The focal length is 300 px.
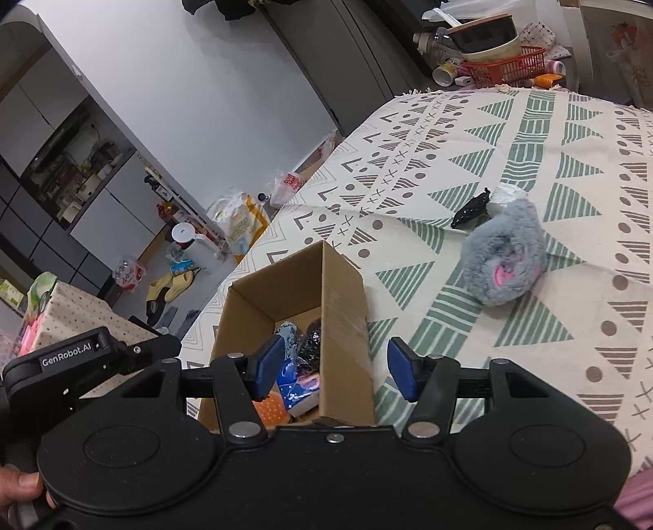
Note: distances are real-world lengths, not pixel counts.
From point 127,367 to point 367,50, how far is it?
1400mm

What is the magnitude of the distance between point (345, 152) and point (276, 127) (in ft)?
3.27

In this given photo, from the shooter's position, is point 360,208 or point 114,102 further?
point 114,102

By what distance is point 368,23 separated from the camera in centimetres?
59.9

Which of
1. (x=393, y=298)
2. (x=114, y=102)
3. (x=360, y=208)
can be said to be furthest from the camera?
(x=114, y=102)

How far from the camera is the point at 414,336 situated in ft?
0.97

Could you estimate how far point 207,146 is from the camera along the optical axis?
48.22 inches

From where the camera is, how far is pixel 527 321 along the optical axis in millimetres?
238

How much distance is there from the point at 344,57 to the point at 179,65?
0.76 metres

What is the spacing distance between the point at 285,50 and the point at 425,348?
1630 mm

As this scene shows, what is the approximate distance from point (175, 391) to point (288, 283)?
0.30 meters

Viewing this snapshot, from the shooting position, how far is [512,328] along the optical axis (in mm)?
243

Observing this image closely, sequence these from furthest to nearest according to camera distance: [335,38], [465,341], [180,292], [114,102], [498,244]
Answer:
[180,292] → [335,38] → [114,102] → [465,341] → [498,244]

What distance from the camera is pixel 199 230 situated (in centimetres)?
156.5

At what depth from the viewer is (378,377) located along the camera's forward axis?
0.29 m

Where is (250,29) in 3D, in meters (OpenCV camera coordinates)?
(-0.421, -1.190, 1.126)

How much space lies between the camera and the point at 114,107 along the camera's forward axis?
2.904 ft

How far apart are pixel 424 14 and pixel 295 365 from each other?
838mm

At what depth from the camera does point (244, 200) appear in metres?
1.26

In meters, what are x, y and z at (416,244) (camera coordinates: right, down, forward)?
(0.102, -0.030, 0.371)

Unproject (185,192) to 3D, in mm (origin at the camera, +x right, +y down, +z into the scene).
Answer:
(-688, -350, 1258)

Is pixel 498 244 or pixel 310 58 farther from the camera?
pixel 310 58

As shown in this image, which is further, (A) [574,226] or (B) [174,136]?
(B) [174,136]
